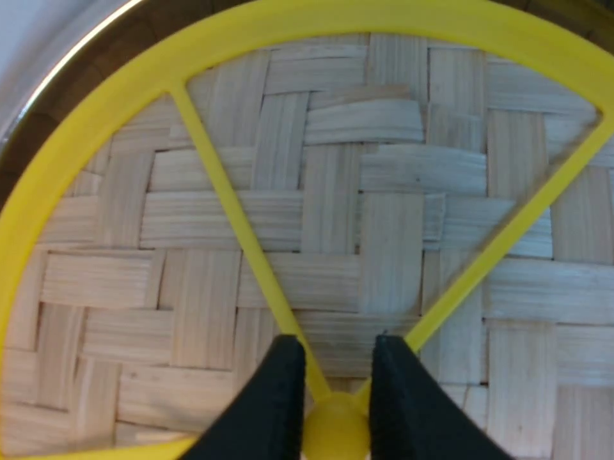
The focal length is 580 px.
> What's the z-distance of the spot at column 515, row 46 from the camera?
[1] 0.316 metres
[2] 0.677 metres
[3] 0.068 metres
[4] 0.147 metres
4
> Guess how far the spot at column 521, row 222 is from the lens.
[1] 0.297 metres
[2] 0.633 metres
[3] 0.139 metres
3
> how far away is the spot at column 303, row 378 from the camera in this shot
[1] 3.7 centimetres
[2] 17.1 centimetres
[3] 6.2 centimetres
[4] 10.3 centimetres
4
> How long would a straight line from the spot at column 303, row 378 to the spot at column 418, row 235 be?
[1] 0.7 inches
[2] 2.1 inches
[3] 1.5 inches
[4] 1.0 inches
2
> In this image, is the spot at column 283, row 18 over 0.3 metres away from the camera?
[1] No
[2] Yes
1
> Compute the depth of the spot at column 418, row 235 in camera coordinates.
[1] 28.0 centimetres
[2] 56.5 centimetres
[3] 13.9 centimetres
3
